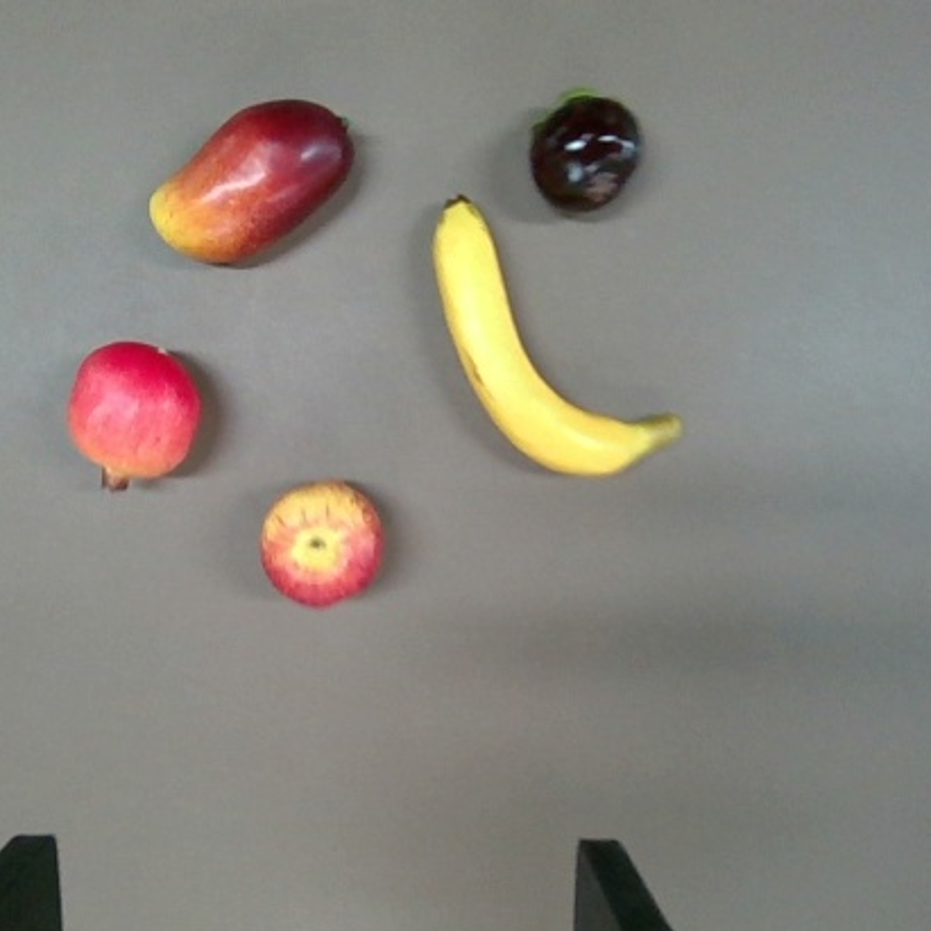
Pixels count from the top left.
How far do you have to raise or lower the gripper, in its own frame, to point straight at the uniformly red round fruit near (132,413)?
The up/down move of the end effector in its own frame that lines it up with the uniformly red round fruit near (132,413) is 11.1 cm up.
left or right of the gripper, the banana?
Confirmed: right.
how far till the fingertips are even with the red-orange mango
33.8 cm more.
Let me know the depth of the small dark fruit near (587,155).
47.0 cm or so.
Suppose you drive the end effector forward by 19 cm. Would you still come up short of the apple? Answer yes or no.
yes
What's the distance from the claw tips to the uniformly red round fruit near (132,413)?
37.3 cm in a straight line.
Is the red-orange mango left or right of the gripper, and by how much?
5.7 cm to the left.
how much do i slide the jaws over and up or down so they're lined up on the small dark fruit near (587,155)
I'd say 12.6 cm to the right and 24.9 cm up.
